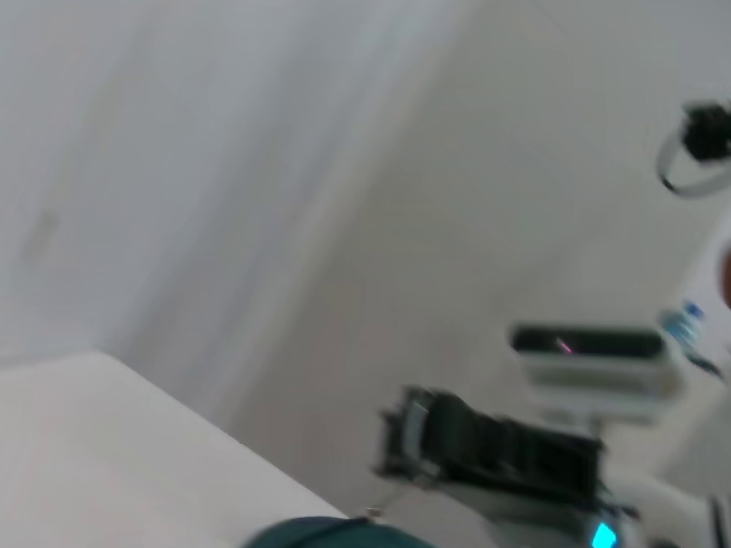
How far back from the lens is the point at (x=573, y=102)? Answer: 1.72 meters.
From this vantage point, how far off is the point at (x=112, y=148)? Answer: 0.59 meters.
Quick one: depth of the point at (x=233, y=393)? Answer: 1.42 meters.
Need to know the nearer one: the point at (x=242, y=390) or the point at (x=671, y=1). Answer: The point at (x=242, y=390).
Please verify whether the lens is less than 2.4 meters from the point at (x=632, y=222). Yes or no? Answer: Yes.
Report the depth value at the point at (x=332, y=281). Answer: 1.79 meters.
